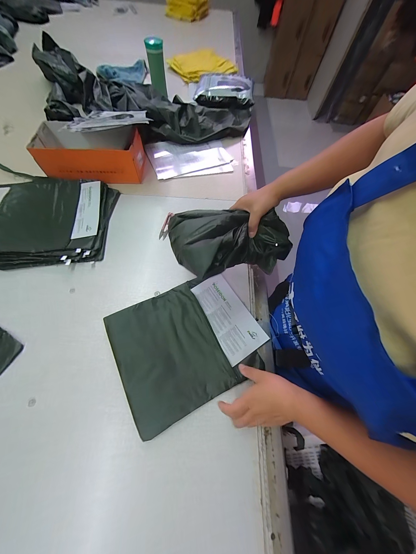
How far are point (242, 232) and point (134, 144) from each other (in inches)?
22.62

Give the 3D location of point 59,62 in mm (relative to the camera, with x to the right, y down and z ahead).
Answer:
(-635, -914, 818)

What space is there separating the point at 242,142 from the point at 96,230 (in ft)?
2.399

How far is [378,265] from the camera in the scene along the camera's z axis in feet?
0.500

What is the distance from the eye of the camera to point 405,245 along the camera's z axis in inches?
5.79

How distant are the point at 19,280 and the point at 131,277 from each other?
291 mm

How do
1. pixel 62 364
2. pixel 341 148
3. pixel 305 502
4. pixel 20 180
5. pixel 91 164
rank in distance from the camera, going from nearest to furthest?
pixel 341 148, pixel 62 364, pixel 91 164, pixel 20 180, pixel 305 502

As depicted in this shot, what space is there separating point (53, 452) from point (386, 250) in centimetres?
59.8

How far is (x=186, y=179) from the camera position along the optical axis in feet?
2.324

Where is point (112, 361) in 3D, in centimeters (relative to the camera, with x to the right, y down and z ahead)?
(-21.3, 18.7, 42.7)

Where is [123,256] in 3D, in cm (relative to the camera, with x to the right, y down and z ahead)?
(-24.0, -5.8, 54.7)

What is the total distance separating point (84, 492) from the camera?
341 millimetres

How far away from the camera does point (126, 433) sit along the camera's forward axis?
1.237 feet

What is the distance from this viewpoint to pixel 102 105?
0.762m

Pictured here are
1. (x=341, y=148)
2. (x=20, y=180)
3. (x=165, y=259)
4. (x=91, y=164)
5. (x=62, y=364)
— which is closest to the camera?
(x=341, y=148)

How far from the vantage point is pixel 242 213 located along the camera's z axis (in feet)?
1.351

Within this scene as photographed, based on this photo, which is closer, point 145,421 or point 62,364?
point 145,421

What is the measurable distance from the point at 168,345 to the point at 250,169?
0.711 meters

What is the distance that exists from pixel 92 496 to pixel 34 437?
0.513ft

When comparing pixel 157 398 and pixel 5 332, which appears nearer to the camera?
pixel 157 398

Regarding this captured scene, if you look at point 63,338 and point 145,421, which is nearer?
point 145,421

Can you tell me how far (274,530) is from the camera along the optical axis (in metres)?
0.326

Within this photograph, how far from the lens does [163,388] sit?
15.45 inches
